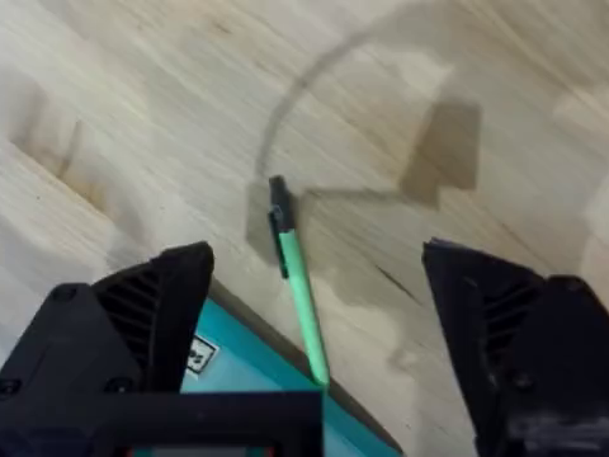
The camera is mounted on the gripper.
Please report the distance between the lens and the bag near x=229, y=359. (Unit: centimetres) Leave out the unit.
27.9
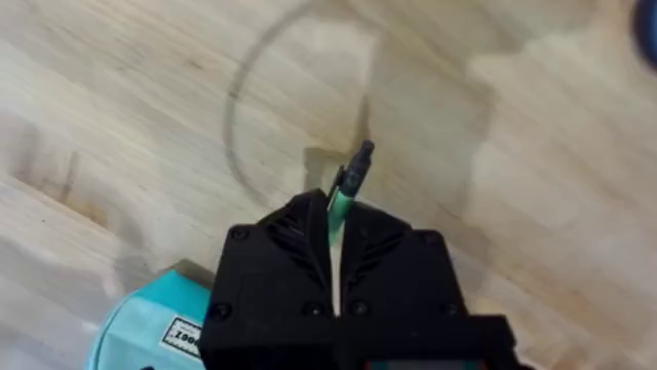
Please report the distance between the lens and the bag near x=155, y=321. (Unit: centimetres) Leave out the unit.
25.6
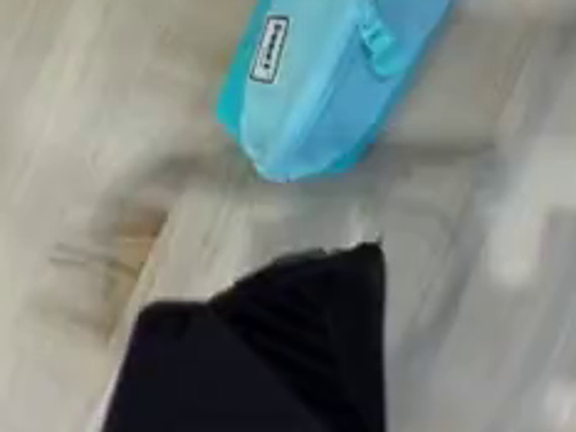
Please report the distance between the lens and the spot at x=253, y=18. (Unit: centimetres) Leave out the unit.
44.5
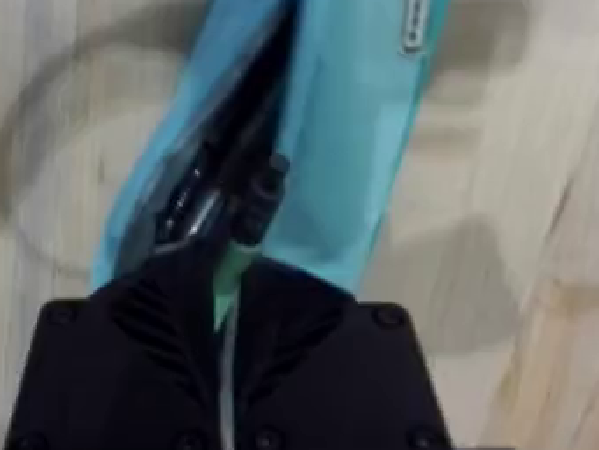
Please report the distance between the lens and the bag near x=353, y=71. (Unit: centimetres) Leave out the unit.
21.4
